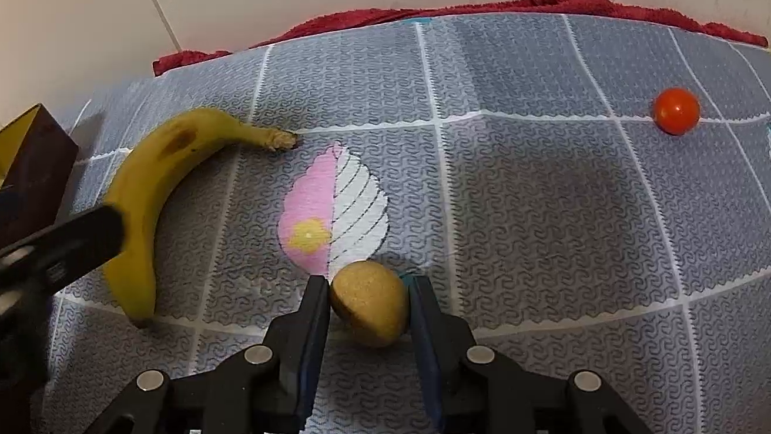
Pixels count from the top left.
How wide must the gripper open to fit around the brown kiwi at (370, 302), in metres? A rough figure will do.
About 0.02 metres
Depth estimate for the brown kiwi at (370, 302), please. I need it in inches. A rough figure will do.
About 4 inches
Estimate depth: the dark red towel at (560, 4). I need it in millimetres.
About 218 millimetres
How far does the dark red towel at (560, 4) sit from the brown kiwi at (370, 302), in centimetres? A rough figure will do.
About 25 centimetres
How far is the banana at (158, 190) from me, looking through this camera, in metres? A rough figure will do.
About 0.16 metres
